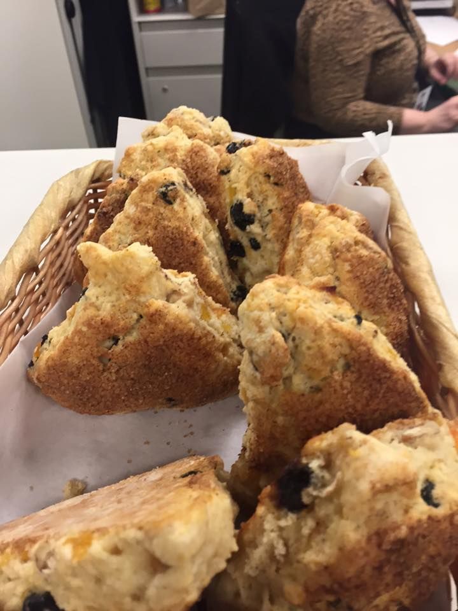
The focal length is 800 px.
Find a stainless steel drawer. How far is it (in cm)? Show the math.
Pixel: (183, 47)
Edge pixels: (142, 49), (222, 44)
Apparent size = √((222 − 142)² + (49 − 44)²) = 80 px
Real size ≈ 37.0 cm
Depth = focal length × real size / apparent size = 800 × 37.0 / 80 = 370.0 cm
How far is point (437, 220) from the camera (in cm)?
236.1
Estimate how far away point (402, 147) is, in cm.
261.6
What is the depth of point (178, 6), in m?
3.635
